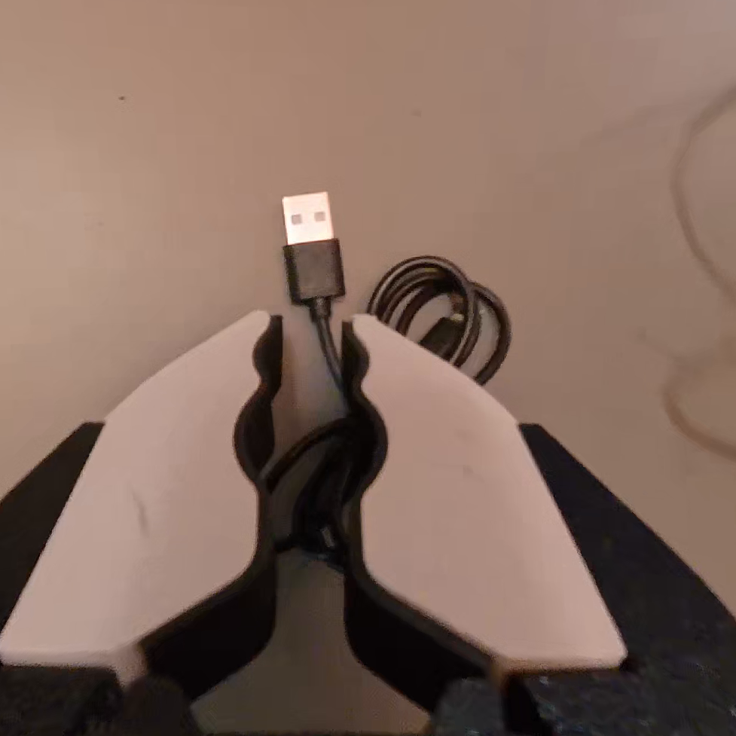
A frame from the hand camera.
Please tell me the depth of the surface at 306,353 as seen from the camera. Use centimeters. Tell me briefly.
=> Roughly 16.6 cm from the viewpoint.
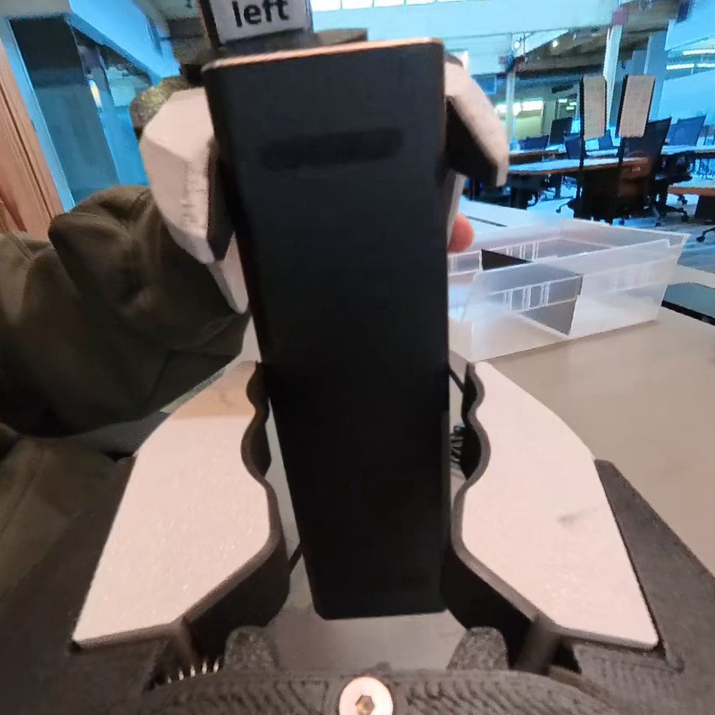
Please tell me the depth of the surface at 463,456 as seen from the camera. Use centimeters. Tell me briefly.
=> Roughly 10.6 cm from the viewpoint.
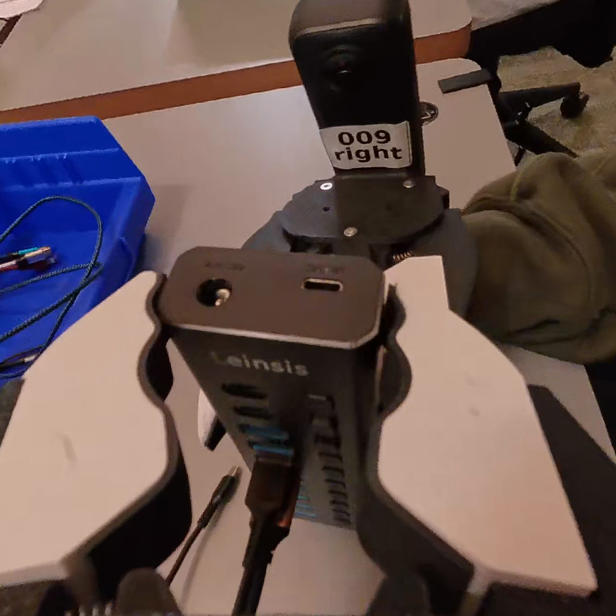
Please tell me the depth of the surface at 464,278 as seen from the camera. Use centimeters. Tell me briefly.
=> Roughly 19.4 cm from the viewpoint.
